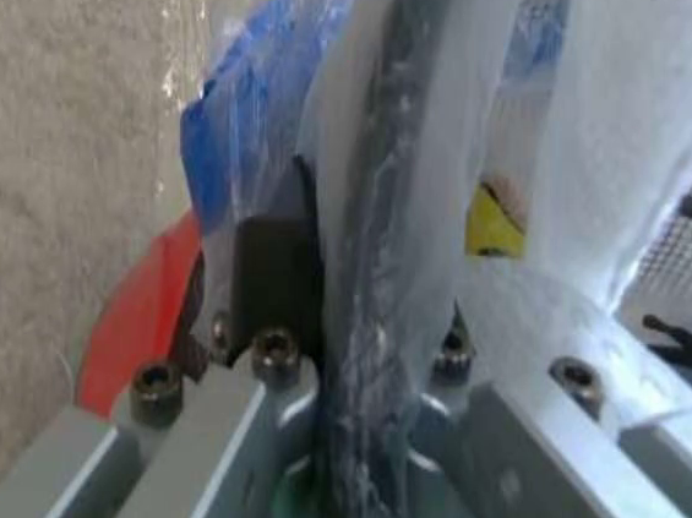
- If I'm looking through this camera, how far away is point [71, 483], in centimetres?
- 7.4 centimetres, roughly.
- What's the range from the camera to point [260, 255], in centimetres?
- Approximately 11.1 centimetres.
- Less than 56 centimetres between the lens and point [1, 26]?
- yes
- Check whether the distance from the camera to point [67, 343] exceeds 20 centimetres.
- yes
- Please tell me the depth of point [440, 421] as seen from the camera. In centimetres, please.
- The camera is 9.7 centimetres from point [440, 421].
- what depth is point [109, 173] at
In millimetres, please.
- Its depth is about 372 millimetres.
